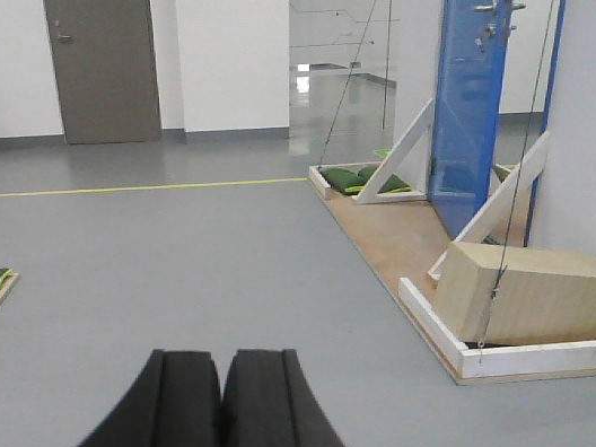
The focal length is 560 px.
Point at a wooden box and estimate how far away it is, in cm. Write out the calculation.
Pixel: (546, 304)
Opposite edges: (514, 344), (522, 249)
Size in the image = √((522 - 514)² + (344 - 249)²) = 95 px
Real size ≈ 28.6 cm
Depth = focal length × real size / size in the image = 560 × 28.6 / 95 = 168.6 cm
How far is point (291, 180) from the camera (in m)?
3.703
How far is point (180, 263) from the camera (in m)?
2.496
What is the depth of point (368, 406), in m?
1.516
